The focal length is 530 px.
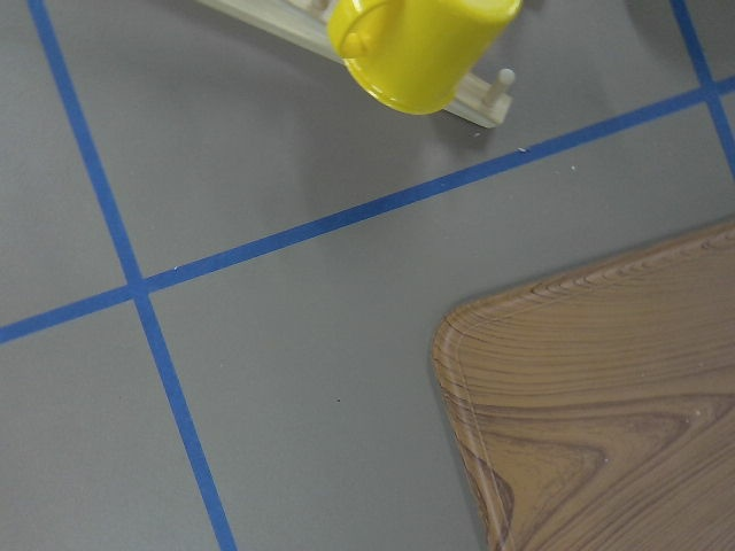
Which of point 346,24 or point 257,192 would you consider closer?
point 346,24

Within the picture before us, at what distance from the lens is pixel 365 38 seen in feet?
0.872

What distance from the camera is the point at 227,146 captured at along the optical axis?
34.2 centimetres

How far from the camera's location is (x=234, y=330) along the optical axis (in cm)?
34.1

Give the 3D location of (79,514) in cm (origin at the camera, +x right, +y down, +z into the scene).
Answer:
(-18.3, 15.1, 33.7)

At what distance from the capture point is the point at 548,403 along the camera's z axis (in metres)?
0.337

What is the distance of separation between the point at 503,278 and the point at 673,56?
0.619 ft

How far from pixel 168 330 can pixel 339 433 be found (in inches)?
5.03

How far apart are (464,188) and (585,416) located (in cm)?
16.4

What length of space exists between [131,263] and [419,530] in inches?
9.95

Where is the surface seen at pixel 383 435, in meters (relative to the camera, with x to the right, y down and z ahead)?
(0.010, 0.102, 0.344)

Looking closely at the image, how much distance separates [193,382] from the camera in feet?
1.116

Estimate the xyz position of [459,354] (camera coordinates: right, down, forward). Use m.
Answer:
(0.058, 0.048, 0.334)

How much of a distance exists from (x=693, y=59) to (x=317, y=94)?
0.253m

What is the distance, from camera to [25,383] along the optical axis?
1.102 ft

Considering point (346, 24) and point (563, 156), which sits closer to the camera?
point (346, 24)

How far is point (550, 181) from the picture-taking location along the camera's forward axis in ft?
1.152

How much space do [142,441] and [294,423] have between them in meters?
0.097

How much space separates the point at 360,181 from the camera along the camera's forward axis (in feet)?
1.134

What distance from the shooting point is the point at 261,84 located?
34.3 cm
